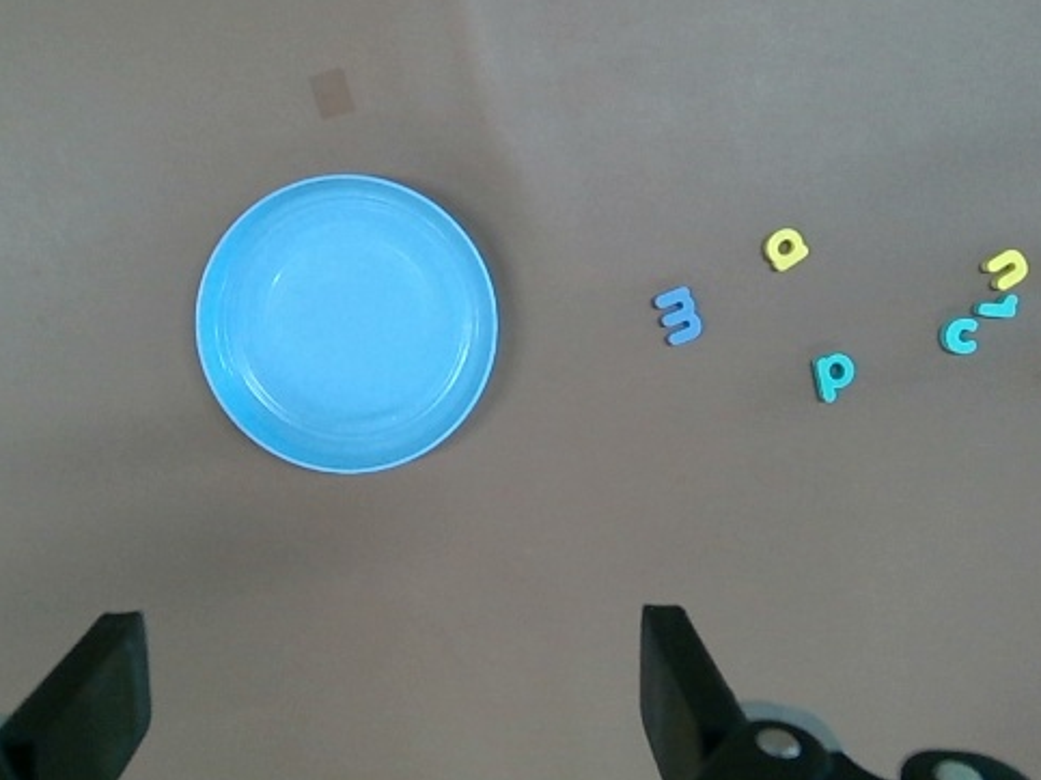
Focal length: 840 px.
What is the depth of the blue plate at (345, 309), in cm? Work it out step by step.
Real size ≈ 19.8 cm
Opposite edges: (197, 324), (496, 324)
Apparent size = 496 - 197 = 299 px
Distance = focal length × real size / apparent size = 840 × 19.8 / 299 = 55.6 cm
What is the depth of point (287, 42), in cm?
55.3
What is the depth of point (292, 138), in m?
0.56
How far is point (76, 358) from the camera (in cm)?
57.6
